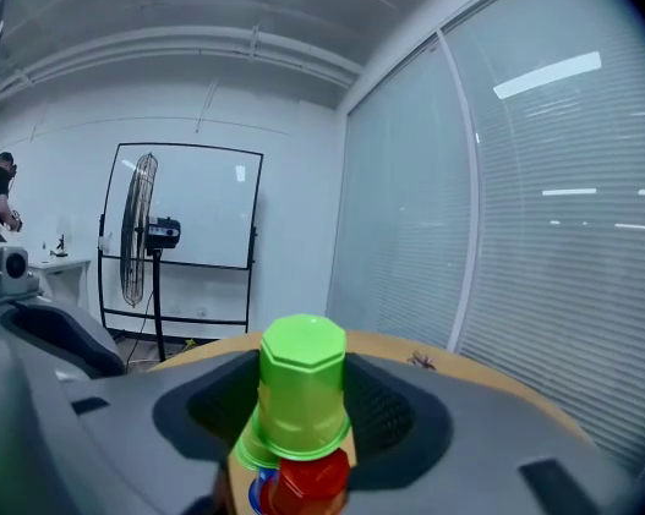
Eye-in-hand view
From the camera, pixel <403, 314> is more distant than the upturned green cup at <301, 388> by 78 centimetres.
Between pixel <383, 146> and pixel <212, 127>, the one closer to the camera is pixel <383, 146>.
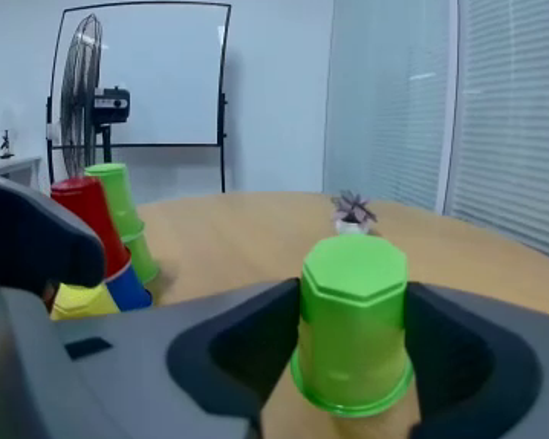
From the camera, pixel <194, 84> is more distant than the cup at <352, 326> by 120 centimetres.
Between pixel <367, 110> and pixel <191, 74>, the one closer to the camera is pixel <367, 110>.
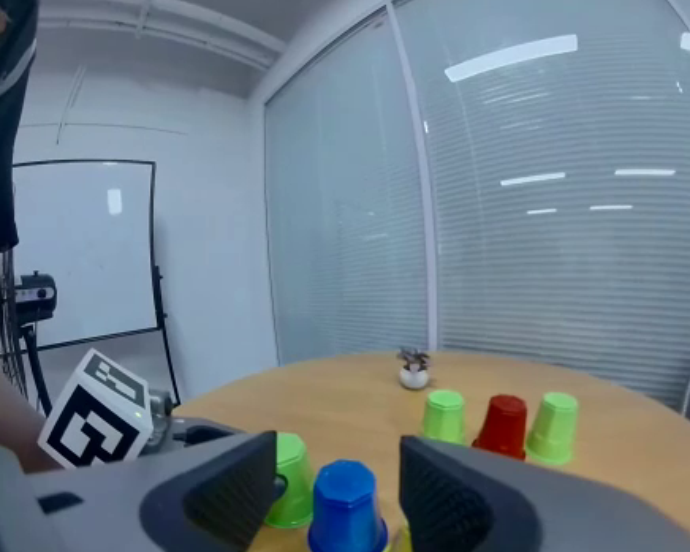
Between pixel <421, 386> and pixel <318, 412>, the one closer to the camera is pixel <318, 412>.
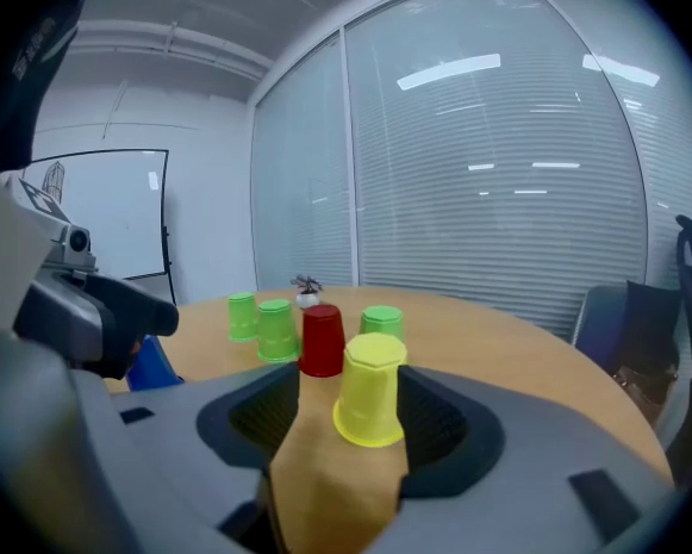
Between pixel <466, 124> and the yellow cup at <372, 390>, the one closer to the camera is the yellow cup at <372, 390>.
